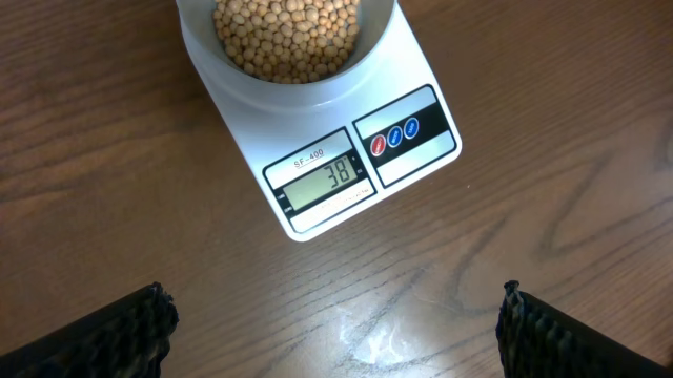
The left-right offset of the white scale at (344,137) with respect to the end effector is 0.004 m right.
The picture puts the white scale at a depth of 0.247 m.
